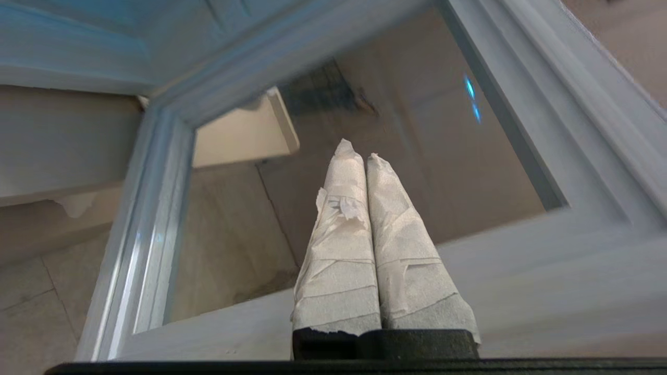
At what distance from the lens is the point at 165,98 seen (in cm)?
45.9

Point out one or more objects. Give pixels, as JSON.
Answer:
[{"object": "door", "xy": [521, 270]}]

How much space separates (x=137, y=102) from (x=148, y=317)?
290 mm

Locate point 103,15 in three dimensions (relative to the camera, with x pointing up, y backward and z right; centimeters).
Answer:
(20.2, -38.7, -26.9)

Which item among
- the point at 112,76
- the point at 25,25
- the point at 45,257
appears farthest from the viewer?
the point at 45,257

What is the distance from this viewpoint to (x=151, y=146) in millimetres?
432

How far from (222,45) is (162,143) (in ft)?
0.48

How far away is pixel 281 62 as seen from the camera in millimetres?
413

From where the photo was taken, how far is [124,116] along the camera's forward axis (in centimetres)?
44.0

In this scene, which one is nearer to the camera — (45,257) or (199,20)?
(199,20)

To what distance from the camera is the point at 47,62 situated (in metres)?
0.32

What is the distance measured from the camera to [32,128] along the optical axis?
0.33m

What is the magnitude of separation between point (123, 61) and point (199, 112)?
4.02 inches

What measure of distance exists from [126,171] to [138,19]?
0.20 metres

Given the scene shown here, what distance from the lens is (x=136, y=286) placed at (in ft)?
1.17

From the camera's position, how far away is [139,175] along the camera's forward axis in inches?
16.18

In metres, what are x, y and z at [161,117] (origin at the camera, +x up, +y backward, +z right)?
(0.099, -0.457, -0.238)

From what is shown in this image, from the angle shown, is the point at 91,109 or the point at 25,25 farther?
the point at 91,109
